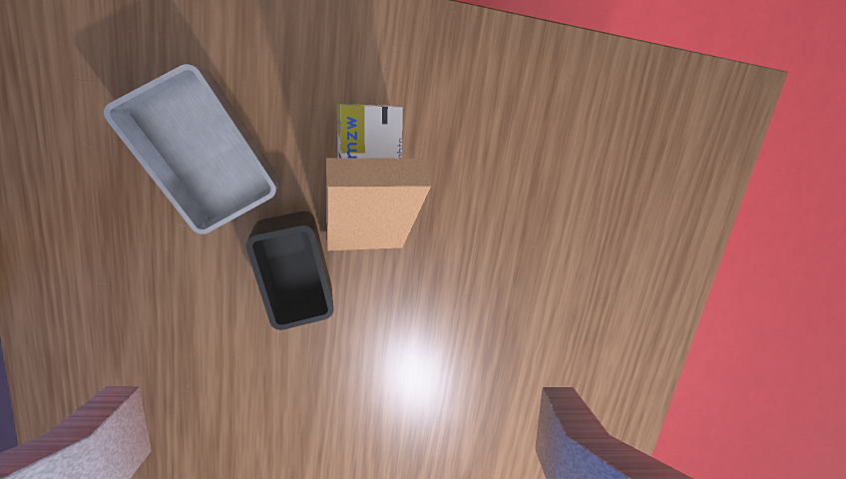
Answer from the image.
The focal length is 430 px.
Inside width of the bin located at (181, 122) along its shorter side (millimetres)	77
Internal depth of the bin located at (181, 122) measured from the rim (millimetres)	40
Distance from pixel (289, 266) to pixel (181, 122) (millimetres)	176
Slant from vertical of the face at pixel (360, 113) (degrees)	90
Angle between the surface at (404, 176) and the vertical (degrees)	51
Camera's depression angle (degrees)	67
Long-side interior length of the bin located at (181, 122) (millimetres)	121
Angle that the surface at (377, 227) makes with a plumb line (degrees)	39
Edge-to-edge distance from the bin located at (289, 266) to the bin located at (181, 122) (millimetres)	21
